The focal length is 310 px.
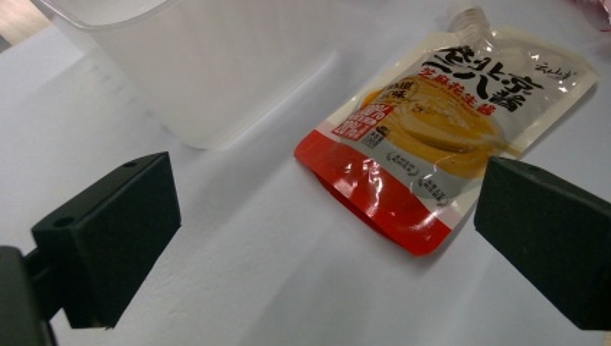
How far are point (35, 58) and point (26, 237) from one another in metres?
0.211

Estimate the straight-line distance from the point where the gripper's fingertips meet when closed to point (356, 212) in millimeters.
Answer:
54

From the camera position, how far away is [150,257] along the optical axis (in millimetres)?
79

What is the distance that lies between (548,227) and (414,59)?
16.6 cm

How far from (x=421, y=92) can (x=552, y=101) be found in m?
0.071

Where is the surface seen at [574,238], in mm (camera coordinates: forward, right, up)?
(62, 54, -13)

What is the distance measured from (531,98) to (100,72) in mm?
322

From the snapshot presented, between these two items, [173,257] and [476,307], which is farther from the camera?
[173,257]

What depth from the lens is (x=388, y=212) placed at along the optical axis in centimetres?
14.3

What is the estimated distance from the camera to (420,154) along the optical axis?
152 mm

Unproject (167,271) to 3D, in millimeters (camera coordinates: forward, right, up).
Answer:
(161, -71, -51)

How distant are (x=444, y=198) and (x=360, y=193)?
0.038m

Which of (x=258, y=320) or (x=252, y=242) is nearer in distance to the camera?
(x=258, y=320)

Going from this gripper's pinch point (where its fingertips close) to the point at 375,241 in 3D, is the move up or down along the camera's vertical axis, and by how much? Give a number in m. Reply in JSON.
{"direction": "down", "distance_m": 0.031}

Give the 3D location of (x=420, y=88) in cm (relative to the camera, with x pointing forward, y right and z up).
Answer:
(17.5, 6.4, 4.7)

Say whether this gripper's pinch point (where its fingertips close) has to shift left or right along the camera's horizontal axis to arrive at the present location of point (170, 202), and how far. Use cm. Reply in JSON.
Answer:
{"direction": "left", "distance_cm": 4.8}

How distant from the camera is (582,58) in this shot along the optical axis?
18.0 centimetres

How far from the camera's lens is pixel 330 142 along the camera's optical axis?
6.86 inches

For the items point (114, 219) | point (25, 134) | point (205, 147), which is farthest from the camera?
point (25, 134)

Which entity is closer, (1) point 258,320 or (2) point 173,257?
(1) point 258,320

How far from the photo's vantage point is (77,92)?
259 mm

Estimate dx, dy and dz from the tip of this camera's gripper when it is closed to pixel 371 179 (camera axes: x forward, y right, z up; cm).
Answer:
(3.9, 2.2, -0.1)

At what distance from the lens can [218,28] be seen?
143 millimetres

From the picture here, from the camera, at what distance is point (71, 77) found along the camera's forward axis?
274 mm

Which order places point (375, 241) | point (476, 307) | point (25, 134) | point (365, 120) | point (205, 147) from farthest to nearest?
point (25, 134) > point (205, 147) > point (365, 120) > point (375, 241) > point (476, 307)

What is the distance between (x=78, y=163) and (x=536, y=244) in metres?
0.255

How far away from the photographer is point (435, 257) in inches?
5.61
